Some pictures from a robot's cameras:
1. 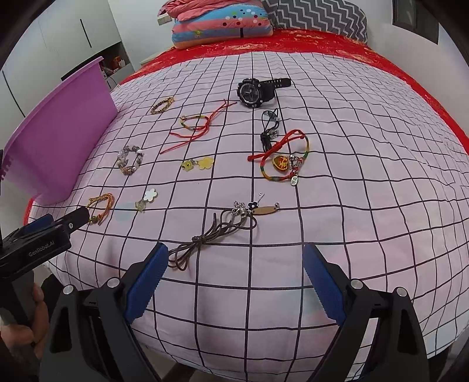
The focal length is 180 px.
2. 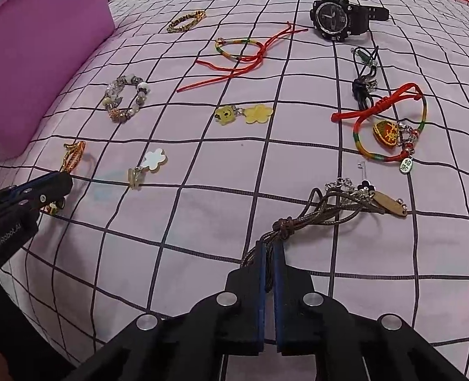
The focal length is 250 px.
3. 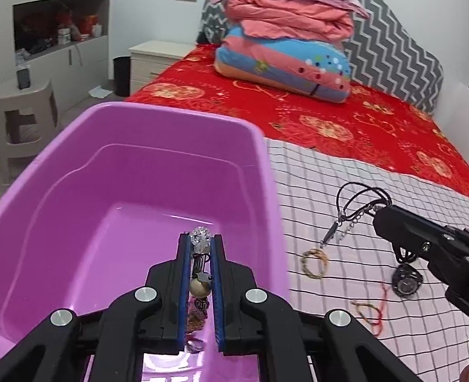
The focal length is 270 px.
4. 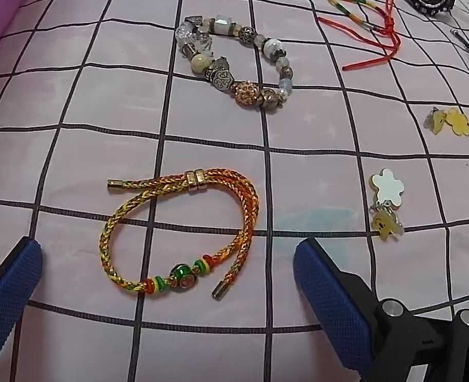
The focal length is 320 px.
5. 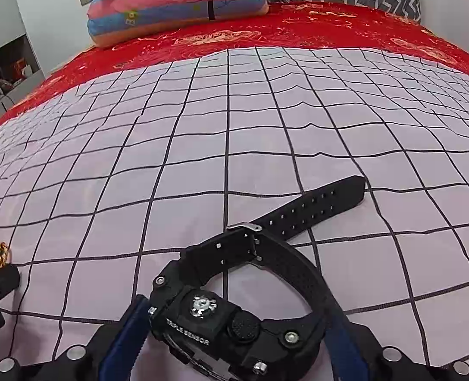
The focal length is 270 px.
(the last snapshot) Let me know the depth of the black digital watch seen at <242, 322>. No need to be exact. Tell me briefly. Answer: About 64 millimeters.
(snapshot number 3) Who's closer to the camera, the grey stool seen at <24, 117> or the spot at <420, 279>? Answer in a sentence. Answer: That's the spot at <420, 279>.
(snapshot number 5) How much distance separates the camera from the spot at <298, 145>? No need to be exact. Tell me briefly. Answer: 194 millimeters or so.
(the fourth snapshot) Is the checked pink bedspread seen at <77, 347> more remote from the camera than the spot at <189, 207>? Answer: No.
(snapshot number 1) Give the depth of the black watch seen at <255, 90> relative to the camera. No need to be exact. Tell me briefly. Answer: About 262 millimeters from the camera.
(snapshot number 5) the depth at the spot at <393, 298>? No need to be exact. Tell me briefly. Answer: Close to 101 millimeters.
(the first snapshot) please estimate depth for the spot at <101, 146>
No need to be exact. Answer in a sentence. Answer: It's 299 millimeters away.
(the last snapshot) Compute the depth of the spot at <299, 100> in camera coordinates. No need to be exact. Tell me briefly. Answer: Depth: 250 millimeters.
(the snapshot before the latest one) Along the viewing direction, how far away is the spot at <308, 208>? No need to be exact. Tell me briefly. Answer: Approximately 130 millimeters.
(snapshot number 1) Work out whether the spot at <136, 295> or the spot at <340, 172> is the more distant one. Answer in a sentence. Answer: The spot at <340, 172>, it's more distant.
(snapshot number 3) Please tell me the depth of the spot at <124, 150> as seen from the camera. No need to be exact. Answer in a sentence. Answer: I'd say 393 millimeters.
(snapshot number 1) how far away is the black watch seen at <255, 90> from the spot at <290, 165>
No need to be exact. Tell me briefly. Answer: About 159 millimeters apart.
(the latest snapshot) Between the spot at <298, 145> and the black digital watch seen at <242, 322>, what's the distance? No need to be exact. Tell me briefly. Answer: Approximately 155 millimeters.
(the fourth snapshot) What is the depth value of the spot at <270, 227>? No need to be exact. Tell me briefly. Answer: 125 millimeters, roughly.
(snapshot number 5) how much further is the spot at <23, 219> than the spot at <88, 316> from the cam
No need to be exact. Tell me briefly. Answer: Roughly 62 millimeters farther from the camera.
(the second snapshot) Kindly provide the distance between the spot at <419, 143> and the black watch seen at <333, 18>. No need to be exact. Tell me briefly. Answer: About 171 millimeters apart.
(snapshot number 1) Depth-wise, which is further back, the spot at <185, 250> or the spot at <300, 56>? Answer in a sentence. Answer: That's the spot at <300, 56>.
